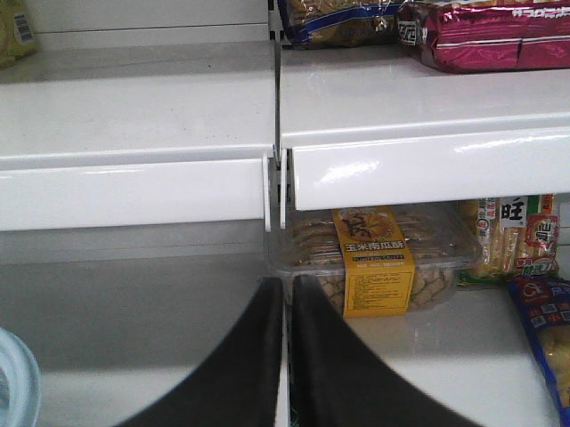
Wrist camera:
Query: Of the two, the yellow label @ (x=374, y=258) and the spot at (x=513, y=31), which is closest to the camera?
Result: spot at (x=513, y=31)
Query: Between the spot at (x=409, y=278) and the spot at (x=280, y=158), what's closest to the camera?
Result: spot at (x=280, y=158)
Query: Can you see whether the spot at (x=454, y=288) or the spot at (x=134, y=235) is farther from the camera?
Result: spot at (x=134, y=235)
